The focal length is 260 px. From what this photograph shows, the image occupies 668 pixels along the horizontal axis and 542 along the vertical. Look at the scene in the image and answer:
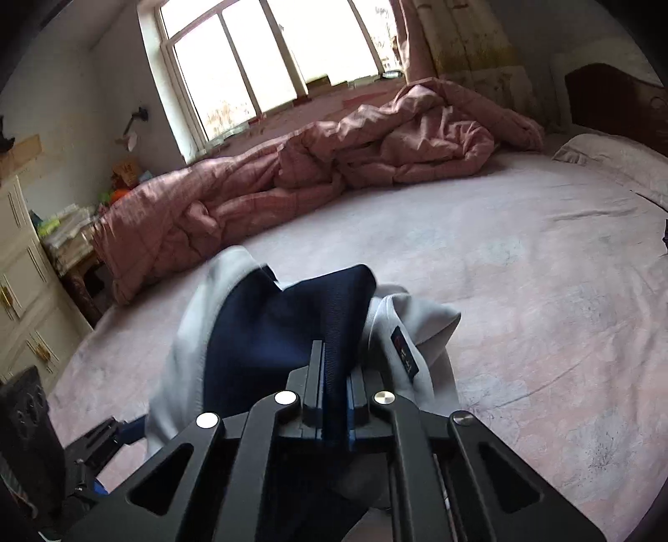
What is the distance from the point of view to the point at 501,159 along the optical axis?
57.4cm

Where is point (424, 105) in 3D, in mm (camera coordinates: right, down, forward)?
(278, -531, 605)

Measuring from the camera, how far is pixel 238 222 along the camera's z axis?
61.9 cm

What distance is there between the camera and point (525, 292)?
0.709ft

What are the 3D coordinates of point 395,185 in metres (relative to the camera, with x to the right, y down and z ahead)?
(0.157, -0.240, 0.602)

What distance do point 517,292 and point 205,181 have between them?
72.7cm

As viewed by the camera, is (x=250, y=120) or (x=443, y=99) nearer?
(x=443, y=99)

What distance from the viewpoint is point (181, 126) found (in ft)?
4.021

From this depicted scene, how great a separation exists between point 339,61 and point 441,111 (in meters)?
0.817

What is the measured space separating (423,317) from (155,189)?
721mm

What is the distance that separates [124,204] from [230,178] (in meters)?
0.321

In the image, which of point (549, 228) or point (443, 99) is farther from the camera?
point (443, 99)

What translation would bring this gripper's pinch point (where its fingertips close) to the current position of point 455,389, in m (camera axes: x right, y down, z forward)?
(0.093, 0.048, 0.039)

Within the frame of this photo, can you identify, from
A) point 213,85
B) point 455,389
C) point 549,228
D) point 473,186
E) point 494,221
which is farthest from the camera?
point 213,85

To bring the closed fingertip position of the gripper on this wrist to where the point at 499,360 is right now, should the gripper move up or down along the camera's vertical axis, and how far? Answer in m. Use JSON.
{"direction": "down", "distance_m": 0.029}

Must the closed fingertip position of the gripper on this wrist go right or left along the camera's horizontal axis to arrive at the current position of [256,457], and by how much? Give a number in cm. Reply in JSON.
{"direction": "left", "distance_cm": 2.0}

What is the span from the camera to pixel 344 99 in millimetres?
990

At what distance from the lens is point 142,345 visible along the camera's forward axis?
0.364 meters

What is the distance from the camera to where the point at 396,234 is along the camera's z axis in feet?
1.341

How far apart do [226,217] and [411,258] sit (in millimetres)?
487

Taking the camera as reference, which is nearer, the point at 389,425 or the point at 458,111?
the point at 389,425

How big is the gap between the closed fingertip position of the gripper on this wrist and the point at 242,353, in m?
0.051

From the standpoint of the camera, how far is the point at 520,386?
5.64 inches

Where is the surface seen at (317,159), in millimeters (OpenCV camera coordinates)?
(-44, -334, 647)

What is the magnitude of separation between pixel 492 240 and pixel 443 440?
1.095ft

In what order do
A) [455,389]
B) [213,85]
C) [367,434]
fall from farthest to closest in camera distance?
[213,85] → [455,389] → [367,434]

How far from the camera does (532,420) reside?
11.9 cm
